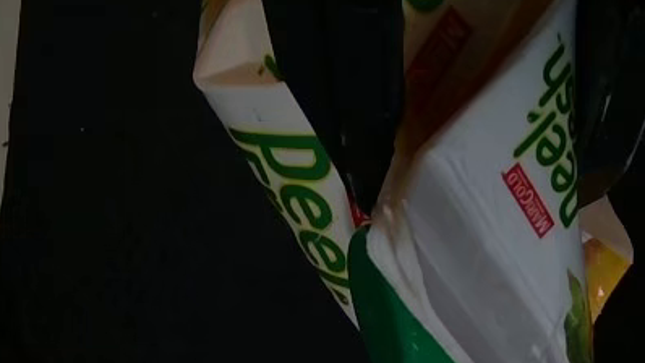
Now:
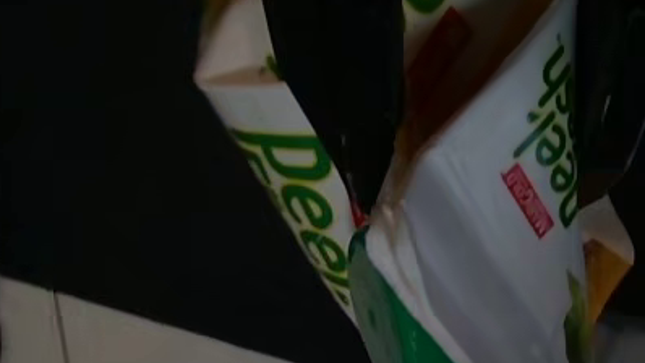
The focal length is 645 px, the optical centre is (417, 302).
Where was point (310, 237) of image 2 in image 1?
on the gripper
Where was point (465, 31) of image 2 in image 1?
moved
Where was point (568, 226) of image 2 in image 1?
on the gripper
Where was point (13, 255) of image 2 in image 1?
out of view
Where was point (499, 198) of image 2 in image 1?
moved
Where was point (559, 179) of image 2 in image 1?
on the gripper
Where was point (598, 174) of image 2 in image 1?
on the gripper
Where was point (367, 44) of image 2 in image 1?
on the gripper
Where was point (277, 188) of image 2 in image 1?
on the gripper
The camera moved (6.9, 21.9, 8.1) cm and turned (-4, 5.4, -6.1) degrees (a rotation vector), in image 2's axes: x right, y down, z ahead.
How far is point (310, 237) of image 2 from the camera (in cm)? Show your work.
In image 1: it moves with the camera, so can't triangulate
Depth ≈ 11.8 cm
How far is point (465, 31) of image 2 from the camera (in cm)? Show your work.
In image 1: it moved, so can't triangulate
Depth ≈ 8.7 cm
